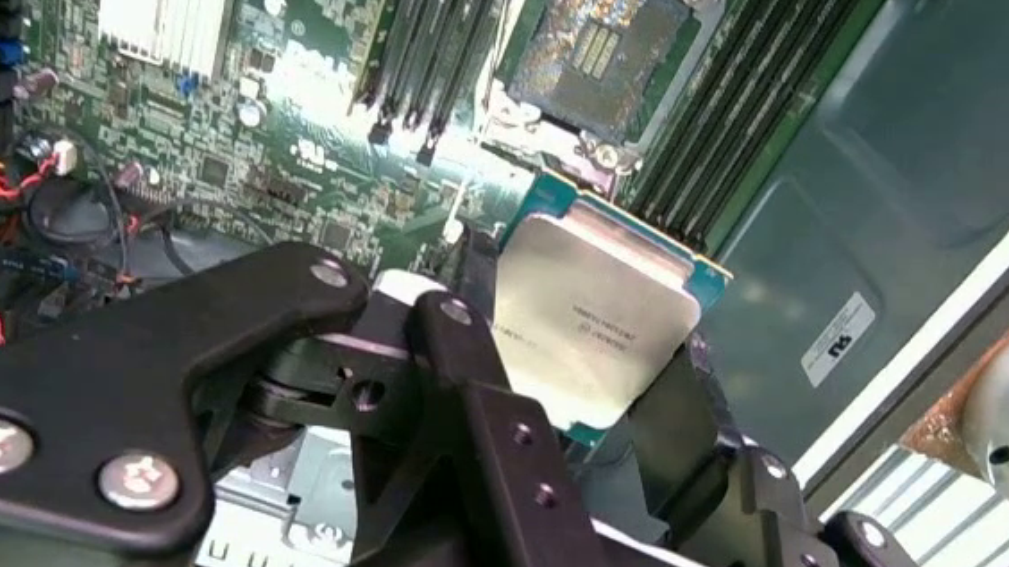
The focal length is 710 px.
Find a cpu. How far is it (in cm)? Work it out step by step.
Position in the image: (600, 304)
Opposite edges: (498, 261), (666, 364)
Size in pixels = sqrt((666 - 498)**2 + (364 - 261)**2) = 197 px
Physical size ~ 4.2 cm
Depth = focal length * physical size / size in pixels = 710 * 4.2 / 197 = 15.1 cm
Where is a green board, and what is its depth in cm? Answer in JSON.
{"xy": [292, 101], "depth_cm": 29.4}
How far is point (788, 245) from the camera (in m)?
0.274
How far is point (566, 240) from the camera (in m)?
0.137
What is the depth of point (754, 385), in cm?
25.9
